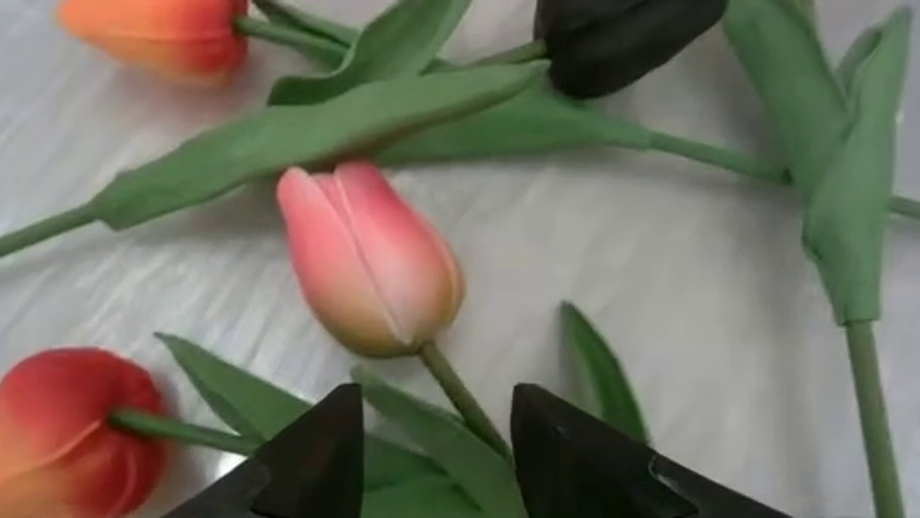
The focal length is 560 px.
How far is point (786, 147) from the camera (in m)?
0.145
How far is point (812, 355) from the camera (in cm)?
13.4
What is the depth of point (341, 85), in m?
0.135
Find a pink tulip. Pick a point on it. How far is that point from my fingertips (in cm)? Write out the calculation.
Where the fingertips would meet: at (439, 412), depth ≈ 11.0 cm
Pink tulip: at (368, 255), depth ≈ 11.2 cm
Ahead = object depth − fingertip depth = 11.2 − 11.0 = 0.2 cm
Right of the fingertips ≈ -1.4 cm
Down from the fingertips ≈ -3.1 cm
Straight-line distance = √(ahead² + right² + down²) = √(0.2² + (-1.4)² + (-3.1)²) = 3.4 cm
